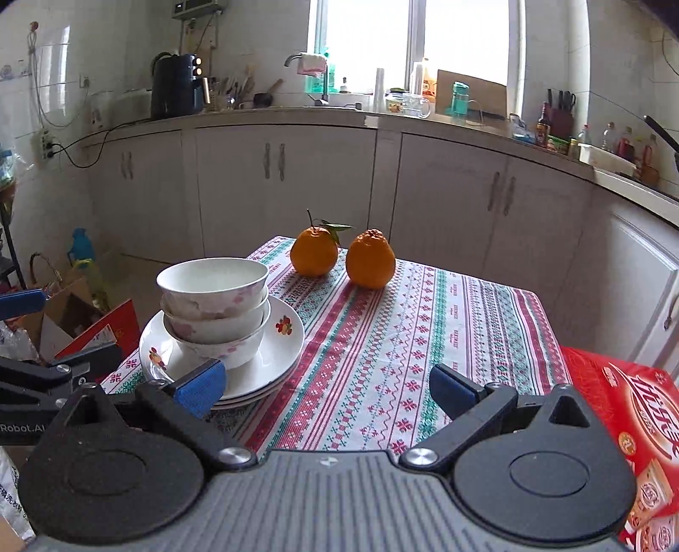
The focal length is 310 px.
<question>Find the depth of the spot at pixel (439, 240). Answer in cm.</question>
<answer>110.2cm.</answer>
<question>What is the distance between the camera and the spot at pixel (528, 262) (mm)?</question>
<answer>1029mm.</answer>
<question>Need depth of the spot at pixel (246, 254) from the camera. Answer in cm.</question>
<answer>135.3cm.</answer>
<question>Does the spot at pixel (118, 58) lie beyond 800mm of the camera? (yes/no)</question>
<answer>Yes.</answer>
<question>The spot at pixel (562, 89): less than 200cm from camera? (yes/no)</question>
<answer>Yes.</answer>
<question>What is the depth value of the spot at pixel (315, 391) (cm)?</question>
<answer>32.2cm.</answer>
